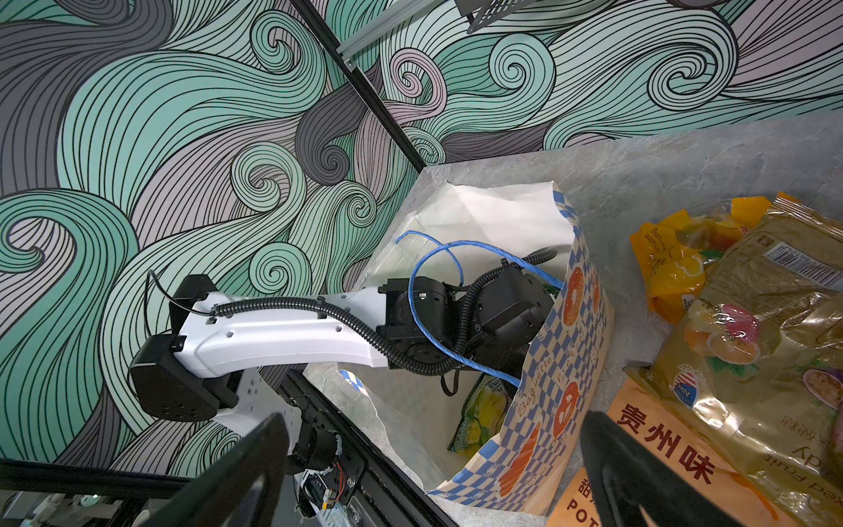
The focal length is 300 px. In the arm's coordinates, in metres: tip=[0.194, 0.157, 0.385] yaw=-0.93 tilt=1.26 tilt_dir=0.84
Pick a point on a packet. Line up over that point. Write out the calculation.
Packet: pixel (744, 372)
Going straight down, the gripper lands at: (606, 510)
Offset right in the picture ≈ 0.167 m
Offset up in the picture ≈ 0.086 m
Picture right, in the arm's axes = (cos(yaw), sin(yaw)) = (cos(-0.93), sin(-0.93)) = (0.598, -0.802)
Picture up, in the arm's axes = (-sin(yaw), cos(yaw)) = (0.802, 0.598)
Move = offset right × picture right + offset up × picture up = 0.167 × (0.598, -0.802) + 0.086 × (0.802, 0.598) = (0.169, -0.083) m
Goal = tip + move = (0.194, 0.157) + (0.169, -0.083) = (0.363, 0.074) m
Length of the move = √(0.169² + (-0.083)²) = 0.188 m
Lined up already (within 0.02 m)? 0.188 ≥ 0.02, so no
